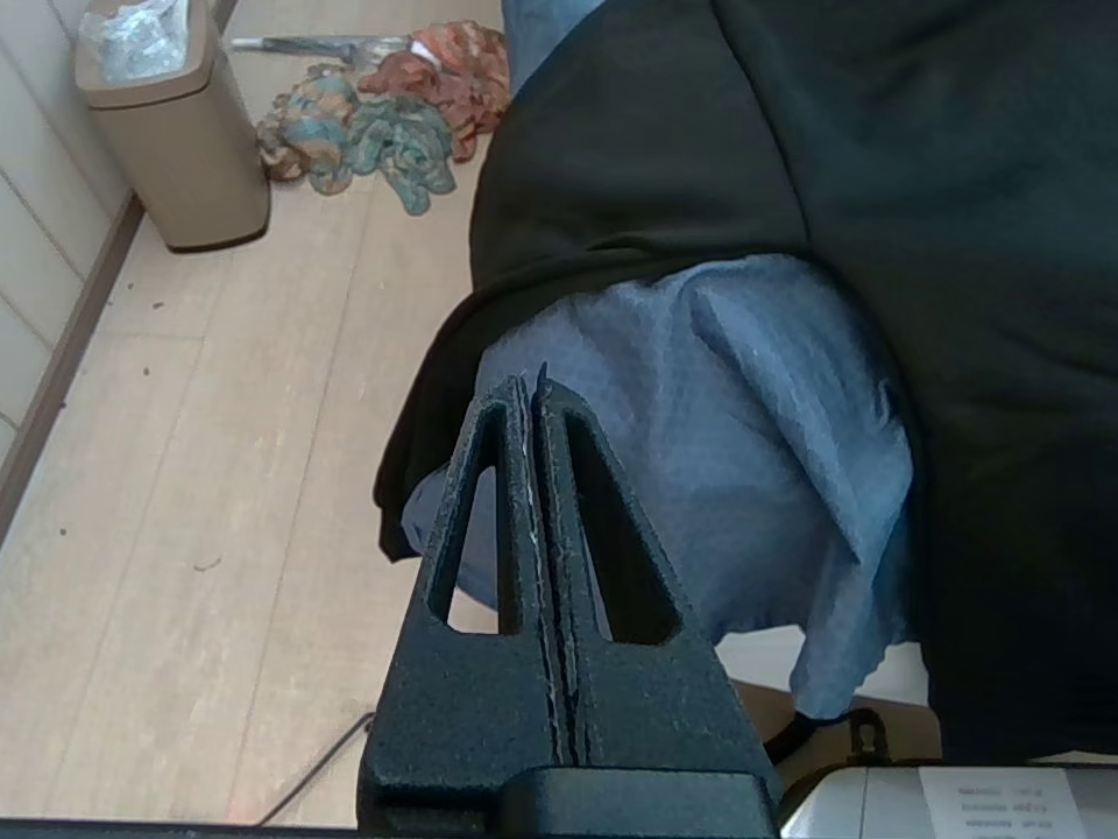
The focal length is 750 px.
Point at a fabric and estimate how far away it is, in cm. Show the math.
Position in the image: (716, 359)
Endpoints: (608, 289), (903, 602)
Size in pixels = √((903 - 608)² + (602 - 289)²) = 430 px
Actual size ≈ 20.8 cm
Distance from the camera = focal length × actual size / size in pixels = 750 × 20.8 / 430 = 36.3 cm
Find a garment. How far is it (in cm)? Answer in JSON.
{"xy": [939, 143], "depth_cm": 35.7}
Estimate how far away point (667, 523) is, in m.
0.333
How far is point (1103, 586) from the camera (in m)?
0.308
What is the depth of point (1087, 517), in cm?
30.0
